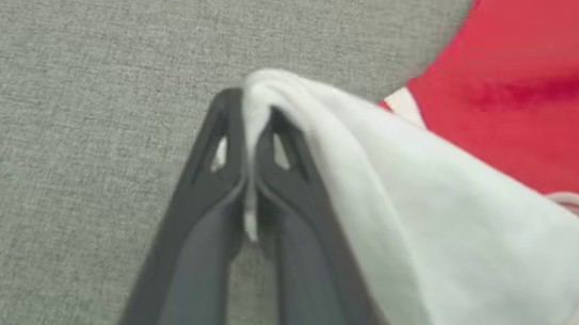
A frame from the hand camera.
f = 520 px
Q: Which object lies further away from the lens, pixel (105, 144) or pixel (404, 3)?
A: pixel (404, 3)
Q: Which object lies further away from the lens, pixel (18, 240) or pixel (196, 102)?
A: pixel (196, 102)
Q: Which object lies further away from the lens, pixel (65, 243) or pixel (437, 88)?
A: pixel (437, 88)
Q: From the camera, how far is pixel (169, 36) (centimetres)?
A: 19.3
